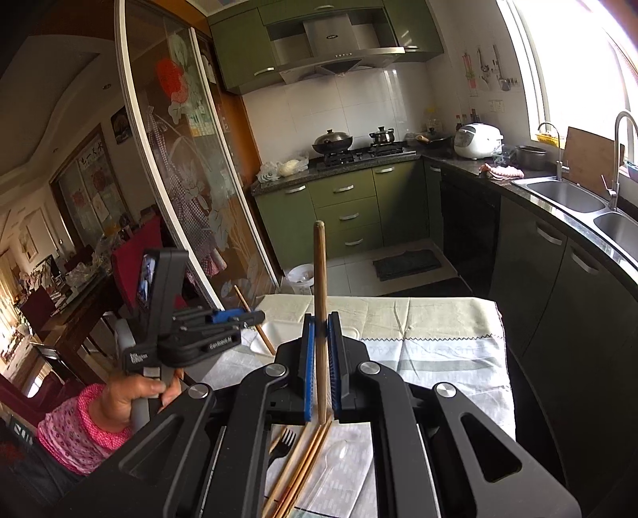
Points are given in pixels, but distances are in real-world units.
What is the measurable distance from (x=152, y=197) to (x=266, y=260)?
1.68m

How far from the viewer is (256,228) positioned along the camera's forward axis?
1717 mm

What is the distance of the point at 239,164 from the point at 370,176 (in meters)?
0.94

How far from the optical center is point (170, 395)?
192 mm

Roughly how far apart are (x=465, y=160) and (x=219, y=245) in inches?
57.03

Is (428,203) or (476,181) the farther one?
(428,203)

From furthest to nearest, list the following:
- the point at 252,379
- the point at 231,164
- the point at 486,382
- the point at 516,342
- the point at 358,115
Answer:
the point at 358,115, the point at 231,164, the point at 516,342, the point at 486,382, the point at 252,379

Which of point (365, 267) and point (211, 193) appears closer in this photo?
point (211, 193)

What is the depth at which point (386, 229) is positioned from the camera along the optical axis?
6.097ft

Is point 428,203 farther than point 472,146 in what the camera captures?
Yes

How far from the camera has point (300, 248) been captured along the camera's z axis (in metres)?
1.96

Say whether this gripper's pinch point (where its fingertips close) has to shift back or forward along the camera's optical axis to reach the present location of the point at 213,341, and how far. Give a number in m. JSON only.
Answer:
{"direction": "forward", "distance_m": 0.073}

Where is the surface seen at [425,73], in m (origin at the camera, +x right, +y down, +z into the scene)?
(1.000, -1.757, 1.594)

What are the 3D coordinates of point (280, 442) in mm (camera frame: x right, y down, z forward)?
(-60, 293, 321)

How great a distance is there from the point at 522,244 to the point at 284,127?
6.484 feet

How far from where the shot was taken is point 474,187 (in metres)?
0.98

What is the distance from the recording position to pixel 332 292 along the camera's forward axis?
1.79 meters

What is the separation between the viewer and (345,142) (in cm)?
167.2

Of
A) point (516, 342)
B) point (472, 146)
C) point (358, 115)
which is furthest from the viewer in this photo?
point (358, 115)

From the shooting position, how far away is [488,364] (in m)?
0.33

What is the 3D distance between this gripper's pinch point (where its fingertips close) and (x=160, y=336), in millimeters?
149

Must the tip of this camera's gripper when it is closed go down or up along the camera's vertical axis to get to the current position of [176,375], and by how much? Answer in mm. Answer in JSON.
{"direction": "down", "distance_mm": 80}

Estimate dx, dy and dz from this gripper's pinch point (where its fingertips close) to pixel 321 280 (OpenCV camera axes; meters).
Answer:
(0.001, -0.027, 0.002)

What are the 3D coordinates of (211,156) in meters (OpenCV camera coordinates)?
(-0.595, -0.604, 1.212)

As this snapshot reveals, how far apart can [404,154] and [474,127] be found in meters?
0.59

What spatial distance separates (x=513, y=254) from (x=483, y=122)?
3.726 ft

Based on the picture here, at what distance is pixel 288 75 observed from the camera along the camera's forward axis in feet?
4.67
